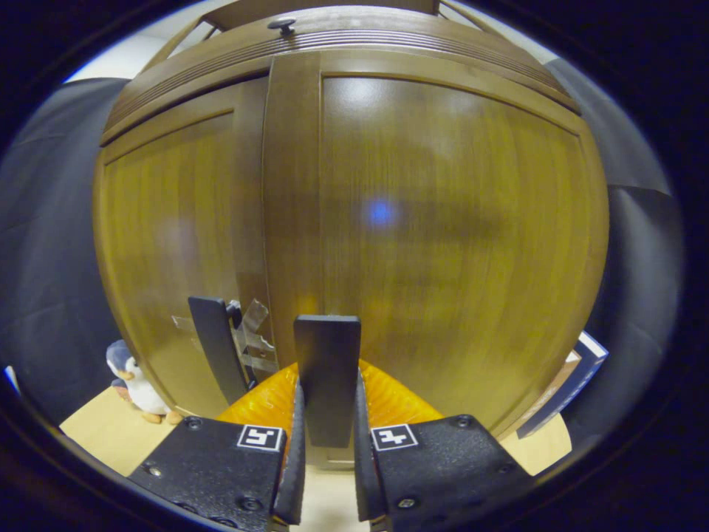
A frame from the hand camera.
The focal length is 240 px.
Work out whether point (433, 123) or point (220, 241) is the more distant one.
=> point (220, 241)
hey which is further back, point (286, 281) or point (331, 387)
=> point (286, 281)
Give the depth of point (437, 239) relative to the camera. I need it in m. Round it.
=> 0.13 meters
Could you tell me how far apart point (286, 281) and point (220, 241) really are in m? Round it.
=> 0.06 meters
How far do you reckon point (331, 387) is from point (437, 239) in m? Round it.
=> 0.11 meters
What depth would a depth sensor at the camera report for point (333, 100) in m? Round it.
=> 0.11 meters
